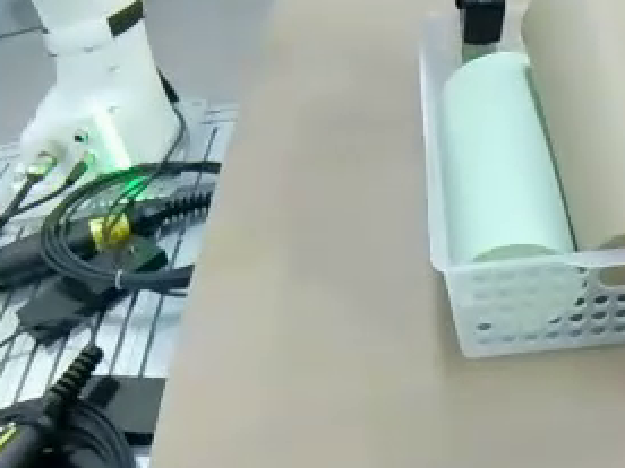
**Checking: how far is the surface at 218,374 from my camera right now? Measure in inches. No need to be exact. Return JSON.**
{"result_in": 18}

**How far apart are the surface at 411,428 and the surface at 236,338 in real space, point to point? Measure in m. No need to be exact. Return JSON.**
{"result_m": 0.12}

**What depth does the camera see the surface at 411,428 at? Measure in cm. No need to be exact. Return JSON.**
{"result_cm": 39}

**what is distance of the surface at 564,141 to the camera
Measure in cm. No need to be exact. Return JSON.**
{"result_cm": 41}

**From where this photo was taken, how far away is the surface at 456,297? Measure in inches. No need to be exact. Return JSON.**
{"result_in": 15}

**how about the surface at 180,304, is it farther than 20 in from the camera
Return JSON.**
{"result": true}

